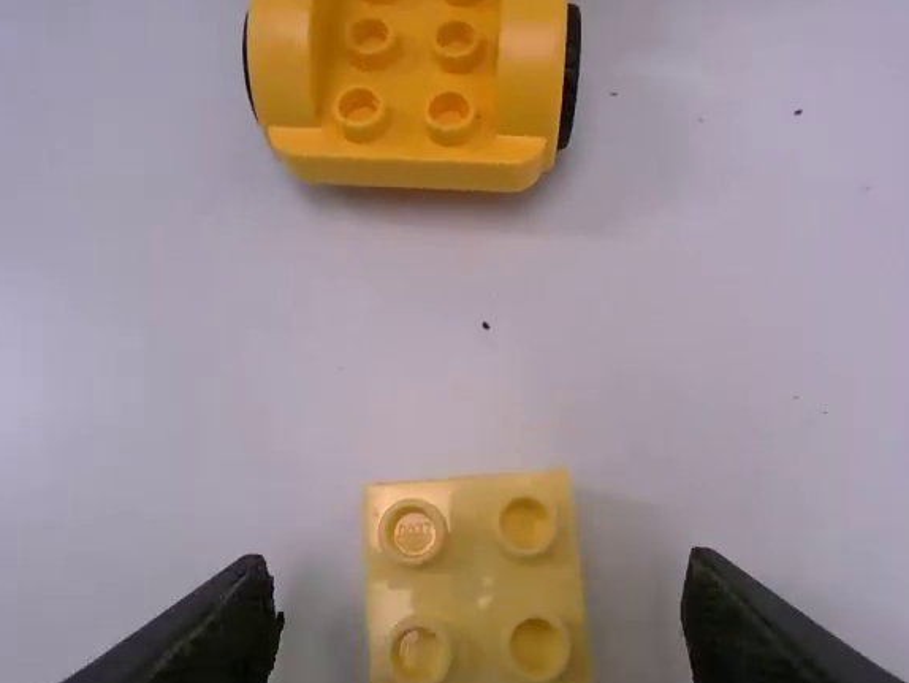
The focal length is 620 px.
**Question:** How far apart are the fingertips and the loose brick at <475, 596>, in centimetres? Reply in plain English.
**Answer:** The distance separating the loose brick at <475, 596> from the fingertips is 0.7cm.

